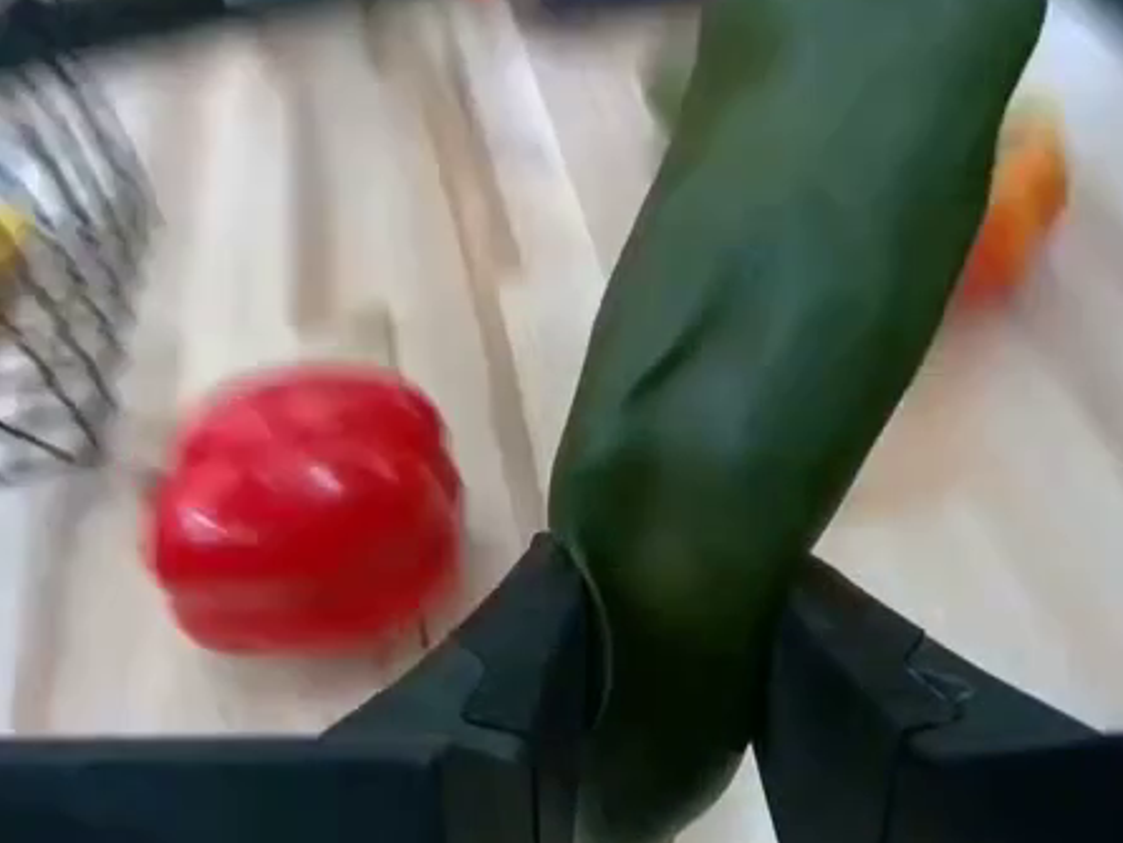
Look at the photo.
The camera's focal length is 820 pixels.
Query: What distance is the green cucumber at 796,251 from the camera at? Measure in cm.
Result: 8.2 cm
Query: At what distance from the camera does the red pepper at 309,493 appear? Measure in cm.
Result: 20.6 cm
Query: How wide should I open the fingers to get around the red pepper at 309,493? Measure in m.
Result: 0.077 m
